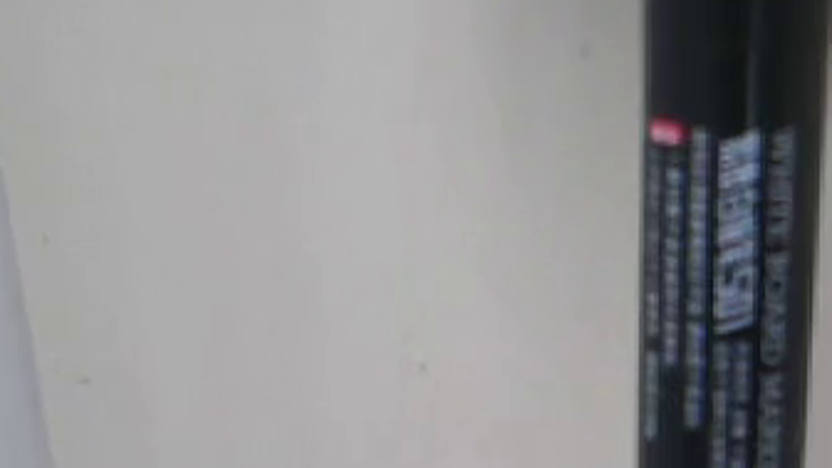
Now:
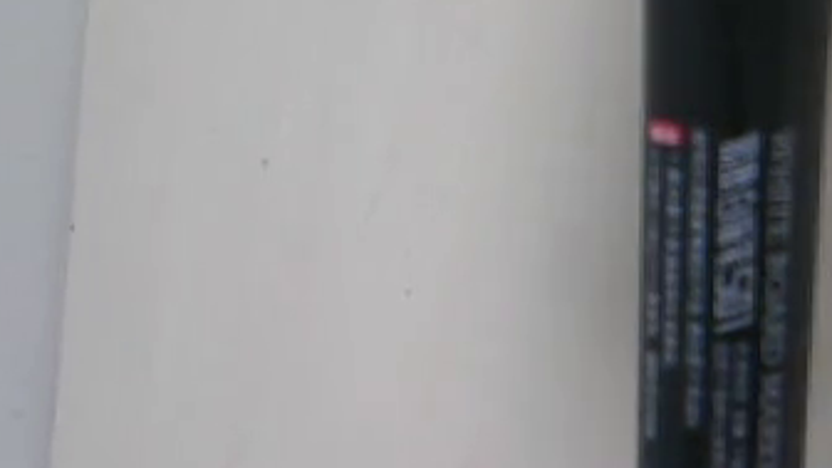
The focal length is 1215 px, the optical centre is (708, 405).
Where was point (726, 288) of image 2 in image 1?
moved
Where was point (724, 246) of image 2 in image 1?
moved
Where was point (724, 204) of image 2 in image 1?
moved
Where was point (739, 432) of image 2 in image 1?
moved
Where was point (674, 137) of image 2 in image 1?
moved
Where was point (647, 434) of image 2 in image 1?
moved
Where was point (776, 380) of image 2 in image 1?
moved
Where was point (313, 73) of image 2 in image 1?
out of view
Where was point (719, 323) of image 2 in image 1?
moved
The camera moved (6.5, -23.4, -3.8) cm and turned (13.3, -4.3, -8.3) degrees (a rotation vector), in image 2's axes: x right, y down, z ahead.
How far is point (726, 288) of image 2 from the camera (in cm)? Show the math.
Match in image 1: it moved, so can't triangulate
Depth by eye ≈ 9.3 cm
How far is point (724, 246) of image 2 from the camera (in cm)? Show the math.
Match in image 1: it moved, so can't triangulate
Depth by eye ≈ 9.2 cm
